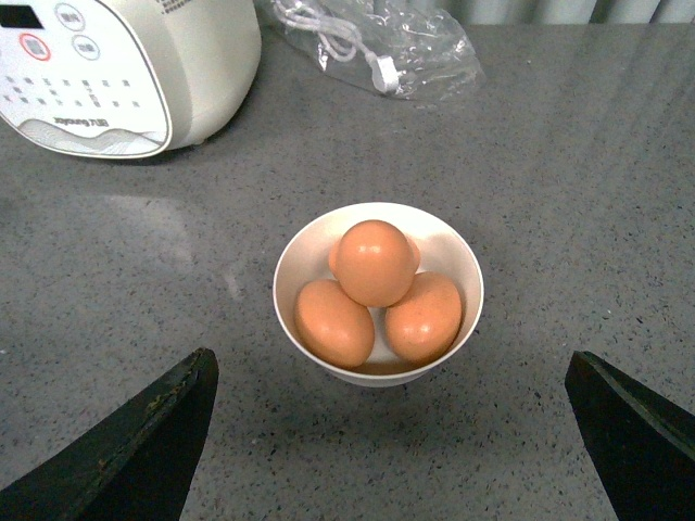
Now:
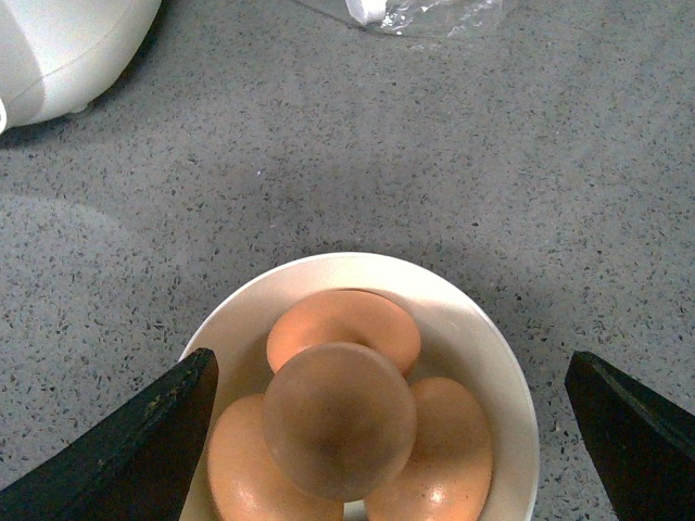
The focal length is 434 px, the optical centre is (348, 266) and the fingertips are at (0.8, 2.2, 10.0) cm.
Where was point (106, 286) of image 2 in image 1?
[221, 240]
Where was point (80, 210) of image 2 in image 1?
[202, 198]
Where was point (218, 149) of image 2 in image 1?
[290, 165]
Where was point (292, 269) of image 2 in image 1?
[342, 212]
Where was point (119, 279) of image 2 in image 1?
[229, 237]
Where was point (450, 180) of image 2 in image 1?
[441, 183]
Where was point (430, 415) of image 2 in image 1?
[424, 282]
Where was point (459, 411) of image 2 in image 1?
[442, 282]
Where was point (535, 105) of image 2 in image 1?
[499, 140]
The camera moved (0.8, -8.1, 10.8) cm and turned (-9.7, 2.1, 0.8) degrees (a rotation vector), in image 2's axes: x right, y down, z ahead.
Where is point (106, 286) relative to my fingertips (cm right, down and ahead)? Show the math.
Match in image 1: (221, 240)
Lens distortion: small
Corrected for the turn = (221, 240) rotated by (9.7, -2.1, -0.8) degrees = (199, 166)
Parallax in y = 166 - 286 = -120 px
Pixels from centre = 166 - 266 = -100 px
Depth = (focal length * move down - pixels from centre * move ahead) / parallax = (434 * (-8.1) - (-100) * 10.8) / (-120) = (-3515.4 - (-1080)) / (-120) = -2435.4 / (-120) = 20.3 cm
Right of the camera = (x - centre x) * depth / focal length = (106 - 348) * 20.3 / 434 = -11.3 cm
Down from the camera = (y - centre y) * depth / focal length = (286 - 266) * 20.3 / 434 = 0.9 cm
Offset = (right, down, depth) - fingertips = (-11.3, 0.9, 20.3) - (0.8, 2.2, 10.0) = (-12.1, -1.3, 10.3) cm
Between the fingers? no
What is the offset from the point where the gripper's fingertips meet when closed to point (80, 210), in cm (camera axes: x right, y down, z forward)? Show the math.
Match in image 1: (202, 198)
Lens distortion: small
Corrected for the turn = (202, 198) rotated by (9.7, -2.1, -0.8) degrees = (176, 121)
Parallax in x = 176 - 80 = 96 px
Pixels from centre = 176 - 348 = -172 px
Depth = (focal length * move right - pixels from centre * move ahead) / parallax = (434 * 0.8 - (-172) * 10.8) / 96 = (347.2 - (-1857.6)) / 96 = 2204.8 / 96 = 23.0 cm
Right of the camera = (x - centre x) * depth / focal length = (80 - 348) * 23.0 / 434 = -14.2 cm
Down from the camera = (y - centre y) * depth / focal length = (210 - 266) * 23.0 / 434 = -3.0 cm
Offset = (right, down, depth) - fingertips = (-14.2, -3.0, 23.0) - (0.8, 2.2, 10.0) = (-15.0, -5.2, 13.0) cm
Between the fingers? no
